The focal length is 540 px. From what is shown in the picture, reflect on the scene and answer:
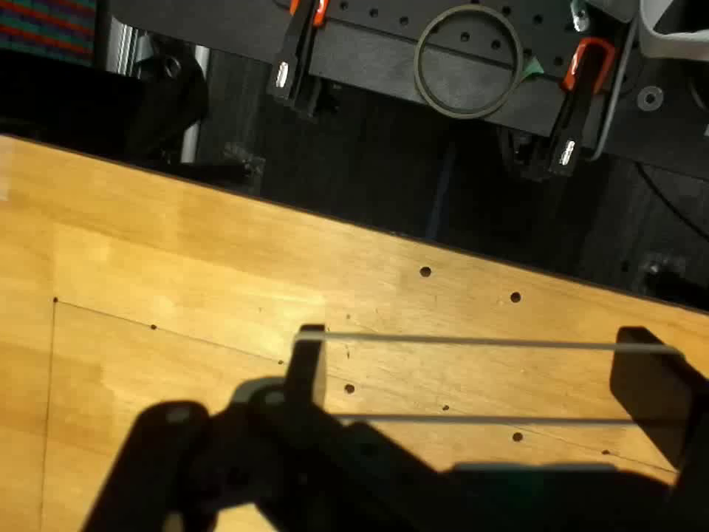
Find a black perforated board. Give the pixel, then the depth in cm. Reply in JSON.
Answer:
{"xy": [366, 45], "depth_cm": 42.4}

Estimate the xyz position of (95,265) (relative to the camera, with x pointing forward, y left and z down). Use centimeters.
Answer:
(48.8, 22.9, 0.0)

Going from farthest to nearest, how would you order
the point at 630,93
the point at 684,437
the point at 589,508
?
the point at 630,93
the point at 684,437
the point at 589,508

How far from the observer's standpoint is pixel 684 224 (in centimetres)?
106.9

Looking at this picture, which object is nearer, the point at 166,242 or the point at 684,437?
the point at 684,437

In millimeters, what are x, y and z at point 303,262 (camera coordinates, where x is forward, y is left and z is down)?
(452, 43, -3)

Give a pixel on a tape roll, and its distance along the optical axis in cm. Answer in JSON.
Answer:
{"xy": [420, 59], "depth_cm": 41.1}

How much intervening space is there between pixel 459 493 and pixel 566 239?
1121 millimetres

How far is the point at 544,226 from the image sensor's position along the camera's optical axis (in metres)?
1.11

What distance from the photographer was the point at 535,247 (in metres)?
1.12

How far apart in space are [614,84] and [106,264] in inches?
17.25

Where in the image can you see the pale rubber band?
(470, 340)

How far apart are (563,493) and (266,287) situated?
1.279 ft

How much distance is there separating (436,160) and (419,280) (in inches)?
28.92

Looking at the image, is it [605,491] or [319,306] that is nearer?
[605,491]

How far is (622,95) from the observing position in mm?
400

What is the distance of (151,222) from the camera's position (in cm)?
46.9

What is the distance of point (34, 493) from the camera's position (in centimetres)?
56.0

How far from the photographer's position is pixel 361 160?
115.4cm

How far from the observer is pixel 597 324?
41.7 cm
